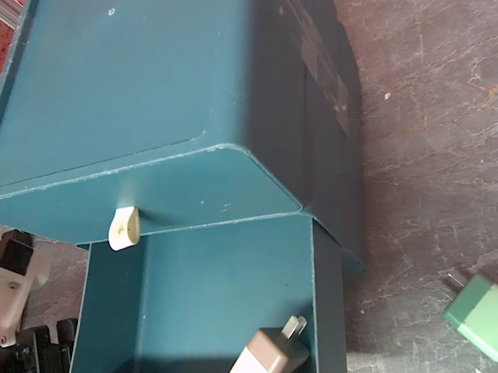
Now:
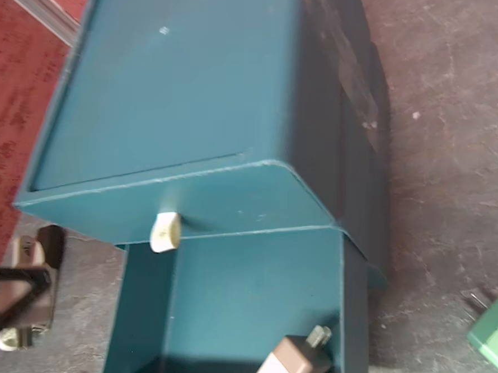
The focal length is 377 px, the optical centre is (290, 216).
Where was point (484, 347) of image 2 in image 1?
[462, 326]
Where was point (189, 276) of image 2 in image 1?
[160, 273]
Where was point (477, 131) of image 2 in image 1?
[448, 109]
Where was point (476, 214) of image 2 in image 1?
[450, 193]
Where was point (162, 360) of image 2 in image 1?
[136, 362]
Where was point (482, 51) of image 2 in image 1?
[451, 28]
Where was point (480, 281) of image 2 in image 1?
[456, 260]
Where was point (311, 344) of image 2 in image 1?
[287, 335]
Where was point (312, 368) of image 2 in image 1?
[287, 360]
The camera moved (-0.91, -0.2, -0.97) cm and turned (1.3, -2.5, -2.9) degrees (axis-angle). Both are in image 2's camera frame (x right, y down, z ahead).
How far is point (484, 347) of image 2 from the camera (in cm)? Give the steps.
In image 1: (462, 326)
Lens distortion: small, but non-square pixels can throw off triangulation
Estimated depth ≈ 27.0 cm
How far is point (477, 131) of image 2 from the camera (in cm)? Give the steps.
In image 1: (448, 109)
Lens distortion: small, but non-square pixels can throw off triangulation
Estimated depth ≈ 35.5 cm
